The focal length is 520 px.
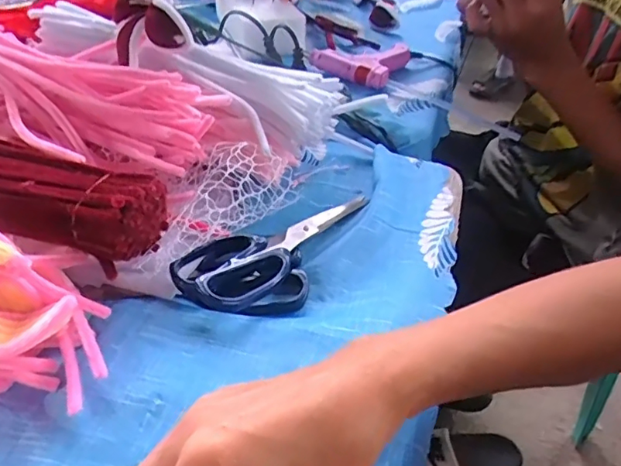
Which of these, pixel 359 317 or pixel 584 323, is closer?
pixel 584 323

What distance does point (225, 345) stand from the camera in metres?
0.306

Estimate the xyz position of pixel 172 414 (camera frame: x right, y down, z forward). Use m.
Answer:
(-0.073, 0.095, 0.273)

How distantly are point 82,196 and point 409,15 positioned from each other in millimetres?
686

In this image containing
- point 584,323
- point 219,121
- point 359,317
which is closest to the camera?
point 584,323

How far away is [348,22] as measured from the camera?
2.666ft

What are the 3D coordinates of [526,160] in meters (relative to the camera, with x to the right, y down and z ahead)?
(0.333, -0.112, 0.803)

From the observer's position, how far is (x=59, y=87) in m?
0.416

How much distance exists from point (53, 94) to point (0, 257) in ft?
0.604

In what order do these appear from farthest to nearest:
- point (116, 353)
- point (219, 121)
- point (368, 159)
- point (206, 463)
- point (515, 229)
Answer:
point (515, 229) > point (368, 159) > point (219, 121) > point (116, 353) > point (206, 463)

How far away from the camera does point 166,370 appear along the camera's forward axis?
11.46 inches

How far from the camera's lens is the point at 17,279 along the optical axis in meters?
0.294

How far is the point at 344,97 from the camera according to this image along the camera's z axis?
0.562 metres

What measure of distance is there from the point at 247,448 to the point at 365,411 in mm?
48

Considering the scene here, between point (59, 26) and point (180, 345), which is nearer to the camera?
point (180, 345)

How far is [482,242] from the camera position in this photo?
2.620 ft

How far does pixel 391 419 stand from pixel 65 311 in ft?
0.600

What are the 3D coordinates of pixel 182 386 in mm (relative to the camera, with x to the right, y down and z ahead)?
(-70, 84, 284)

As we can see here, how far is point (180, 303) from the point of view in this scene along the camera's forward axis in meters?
0.340

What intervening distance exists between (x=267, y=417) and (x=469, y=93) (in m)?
2.497

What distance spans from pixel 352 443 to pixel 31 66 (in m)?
0.391

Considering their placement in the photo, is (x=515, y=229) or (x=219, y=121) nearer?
(x=219, y=121)

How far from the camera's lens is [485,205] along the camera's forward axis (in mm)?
799
